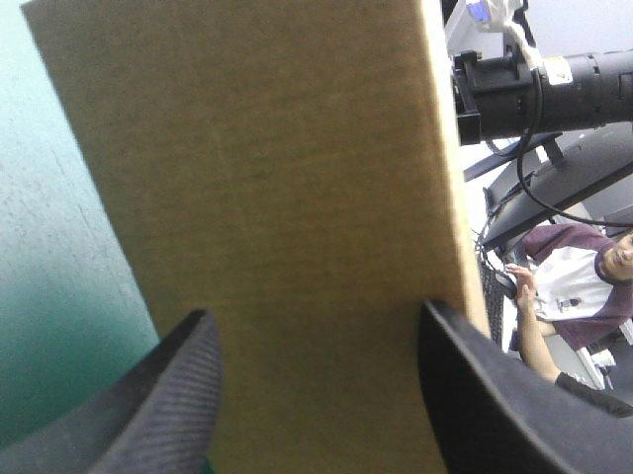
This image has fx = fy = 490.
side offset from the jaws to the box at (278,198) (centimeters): 1.0 to the left
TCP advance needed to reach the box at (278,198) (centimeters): 1.4
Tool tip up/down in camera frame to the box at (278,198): up
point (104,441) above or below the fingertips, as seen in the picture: below
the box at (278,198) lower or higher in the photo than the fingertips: higher
